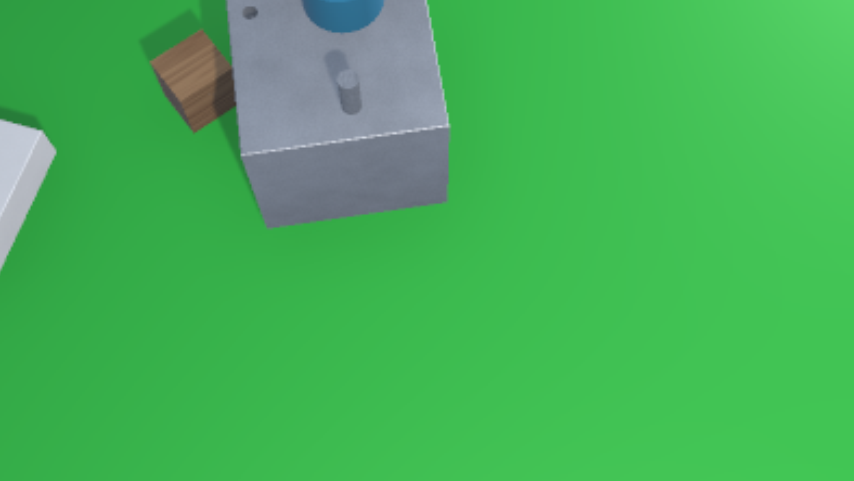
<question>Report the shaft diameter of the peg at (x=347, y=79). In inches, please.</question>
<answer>0.3 inches</answer>
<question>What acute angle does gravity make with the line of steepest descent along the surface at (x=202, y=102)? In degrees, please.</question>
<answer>1 deg</answer>
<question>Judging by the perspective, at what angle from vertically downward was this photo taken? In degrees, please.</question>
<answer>20 deg</answer>
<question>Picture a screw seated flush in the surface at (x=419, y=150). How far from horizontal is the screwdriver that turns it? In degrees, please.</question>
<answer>0 deg</answer>
